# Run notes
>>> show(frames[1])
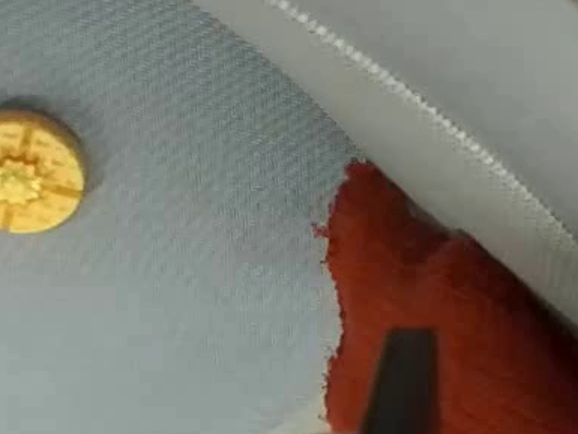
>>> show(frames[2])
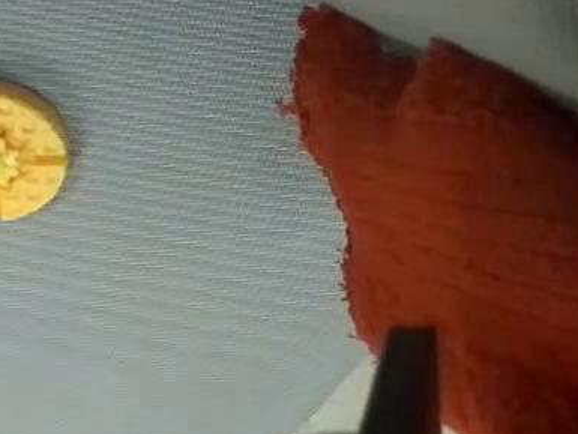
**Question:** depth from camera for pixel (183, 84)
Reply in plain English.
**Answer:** Looks like 24.6 inches.

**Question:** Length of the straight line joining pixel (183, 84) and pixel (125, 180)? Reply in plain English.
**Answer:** The distance is about 2.6 inches.

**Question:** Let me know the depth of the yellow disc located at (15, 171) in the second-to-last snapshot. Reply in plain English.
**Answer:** It's about 27.8 inches away.

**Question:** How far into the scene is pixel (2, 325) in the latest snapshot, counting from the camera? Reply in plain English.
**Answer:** Around 27.5 inches.

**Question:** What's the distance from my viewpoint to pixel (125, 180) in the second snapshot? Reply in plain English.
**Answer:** Roughly 25.7 inches from the viewpoint.

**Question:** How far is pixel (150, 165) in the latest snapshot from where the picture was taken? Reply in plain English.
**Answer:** Around 25.5 inches.

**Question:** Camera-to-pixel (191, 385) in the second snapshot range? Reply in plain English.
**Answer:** It's 28.6 inches away.

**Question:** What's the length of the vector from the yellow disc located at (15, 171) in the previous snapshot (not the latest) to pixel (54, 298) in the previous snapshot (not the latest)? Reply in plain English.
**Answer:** It's about 3.9 inches.

